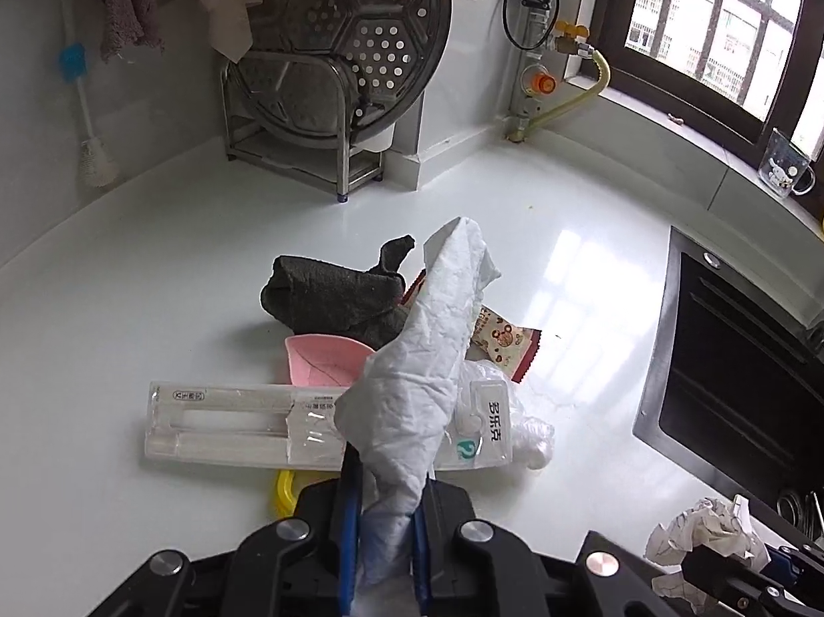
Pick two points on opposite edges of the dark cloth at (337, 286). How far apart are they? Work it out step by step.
True span ≈ 10.0 cm
Edge pixels: (269, 279), (404, 293)
Span in pixels = √((404 - 269)² + (293 - 279)²) = 136 px
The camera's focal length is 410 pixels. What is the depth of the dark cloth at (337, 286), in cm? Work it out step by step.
Depth = focal length · true span / span in pixels = 410 · 10.0 / 136 = 30.1 cm
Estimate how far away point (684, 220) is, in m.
0.534
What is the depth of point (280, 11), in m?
0.332
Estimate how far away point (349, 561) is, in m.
0.072
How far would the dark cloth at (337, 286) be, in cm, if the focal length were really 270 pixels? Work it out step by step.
Depth = focal length · true span / span in pixels = 270 · 10.0 / 136 = 19.9 cm
